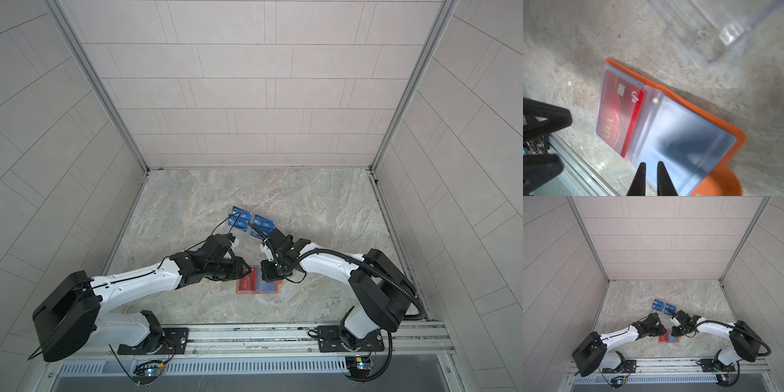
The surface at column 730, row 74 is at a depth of 0.083 m.
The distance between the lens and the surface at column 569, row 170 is 0.234 m.
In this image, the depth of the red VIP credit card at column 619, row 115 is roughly 0.129 m.
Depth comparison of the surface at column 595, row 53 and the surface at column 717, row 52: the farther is the surface at column 595, row 53.
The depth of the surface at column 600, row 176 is 0.189 m.
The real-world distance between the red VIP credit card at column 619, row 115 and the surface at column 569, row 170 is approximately 0.227 m.
